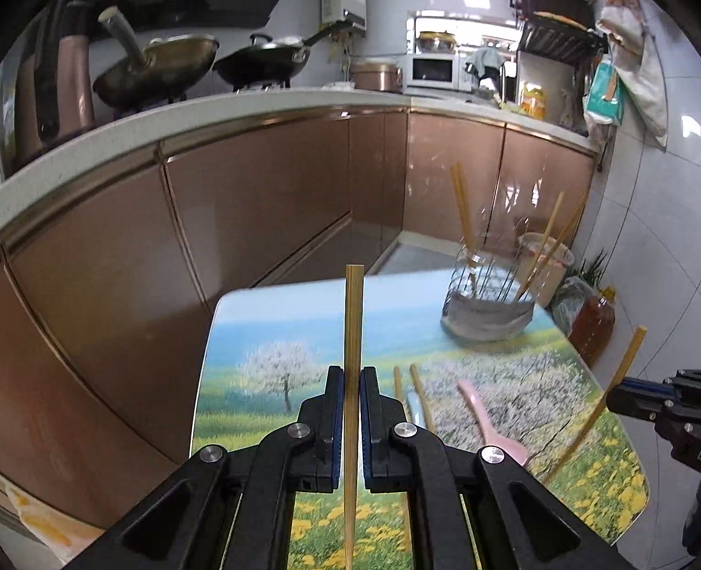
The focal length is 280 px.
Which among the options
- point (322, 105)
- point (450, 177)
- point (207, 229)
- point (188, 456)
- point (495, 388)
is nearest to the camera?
point (495, 388)

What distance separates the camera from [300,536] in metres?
0.190

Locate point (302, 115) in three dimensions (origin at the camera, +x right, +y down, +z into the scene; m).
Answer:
(-0.103, -0.371, 0.532)

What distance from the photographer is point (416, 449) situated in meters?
0.065

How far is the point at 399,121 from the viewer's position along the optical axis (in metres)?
1.047

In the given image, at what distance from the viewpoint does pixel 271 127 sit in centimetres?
47.0

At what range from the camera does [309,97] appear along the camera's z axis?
0.518 meters

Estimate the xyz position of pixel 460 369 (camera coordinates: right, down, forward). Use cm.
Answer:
(15.0, 11.4, 35.6)

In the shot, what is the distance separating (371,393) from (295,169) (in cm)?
58.1

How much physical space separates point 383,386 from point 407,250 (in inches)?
48.08

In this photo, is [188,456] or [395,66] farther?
[395,66]

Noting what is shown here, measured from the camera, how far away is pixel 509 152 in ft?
3.289

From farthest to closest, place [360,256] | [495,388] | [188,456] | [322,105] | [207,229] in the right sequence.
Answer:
[360,256] > [322,105] > [188,456] > [207,229] > [495,388]

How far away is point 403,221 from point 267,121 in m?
1.100

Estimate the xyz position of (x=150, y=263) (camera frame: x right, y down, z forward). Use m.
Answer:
(-0.289, -0.036, 0.337)

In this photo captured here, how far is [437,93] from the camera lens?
1.394m

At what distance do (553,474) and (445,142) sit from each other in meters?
1.270

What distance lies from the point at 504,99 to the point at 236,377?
1.740 metres

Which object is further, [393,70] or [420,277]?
[393,70]

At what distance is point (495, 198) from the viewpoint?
115.3 centimetres

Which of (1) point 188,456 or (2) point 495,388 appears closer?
(2) point 495,388

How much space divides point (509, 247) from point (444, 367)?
3.743ft

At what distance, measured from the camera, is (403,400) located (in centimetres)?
32.1
